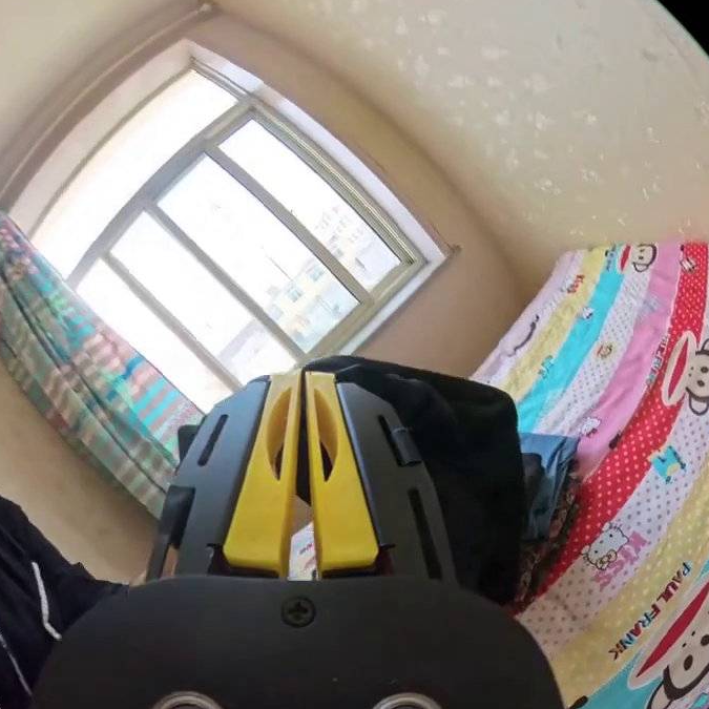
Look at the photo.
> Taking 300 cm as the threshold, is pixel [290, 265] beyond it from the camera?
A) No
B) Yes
A) No
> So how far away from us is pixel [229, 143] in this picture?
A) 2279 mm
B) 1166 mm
B) 1166 mm
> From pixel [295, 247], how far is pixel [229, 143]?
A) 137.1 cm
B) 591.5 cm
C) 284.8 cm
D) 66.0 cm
D) 66.0 cm
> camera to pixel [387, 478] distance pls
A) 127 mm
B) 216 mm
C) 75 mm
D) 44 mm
C) 75 mm
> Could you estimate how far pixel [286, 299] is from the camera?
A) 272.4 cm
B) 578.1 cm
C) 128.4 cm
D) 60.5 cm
C) 128.4 cm
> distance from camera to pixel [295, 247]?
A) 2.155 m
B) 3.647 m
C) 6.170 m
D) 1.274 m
D) 1.274 m
